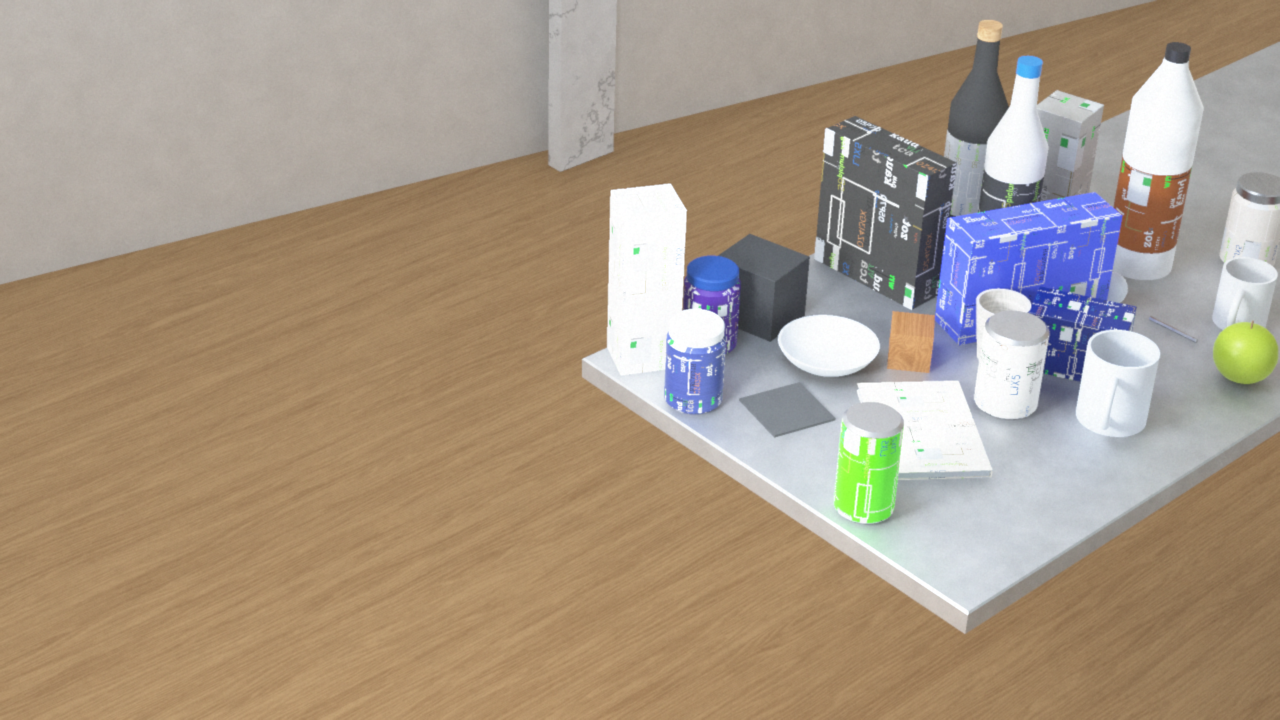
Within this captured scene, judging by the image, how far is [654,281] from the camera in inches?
93.50

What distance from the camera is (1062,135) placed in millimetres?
2641

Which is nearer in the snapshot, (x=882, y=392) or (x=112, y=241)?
(x=882, y=392)

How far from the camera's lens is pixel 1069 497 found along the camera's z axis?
2.26m

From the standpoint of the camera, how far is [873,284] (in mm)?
2612

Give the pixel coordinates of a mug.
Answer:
(1117, 383)

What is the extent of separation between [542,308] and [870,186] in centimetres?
177.0

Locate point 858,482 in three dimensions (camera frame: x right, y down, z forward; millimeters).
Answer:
(234, 131, 2176)

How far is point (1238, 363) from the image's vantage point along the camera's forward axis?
242.1 centimetres

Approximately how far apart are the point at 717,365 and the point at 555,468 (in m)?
1.48

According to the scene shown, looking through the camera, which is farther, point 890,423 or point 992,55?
point 992,55

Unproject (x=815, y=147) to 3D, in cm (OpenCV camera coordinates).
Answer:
(42.2, -51.1, 488.9)

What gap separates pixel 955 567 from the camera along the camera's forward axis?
2151mm

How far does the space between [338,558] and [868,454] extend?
160.8cm

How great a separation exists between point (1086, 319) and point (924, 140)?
8.428 feet

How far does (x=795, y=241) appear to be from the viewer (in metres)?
4.51

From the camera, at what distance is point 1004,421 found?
2.38 m

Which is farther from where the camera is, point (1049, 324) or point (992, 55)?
point (992, 55)
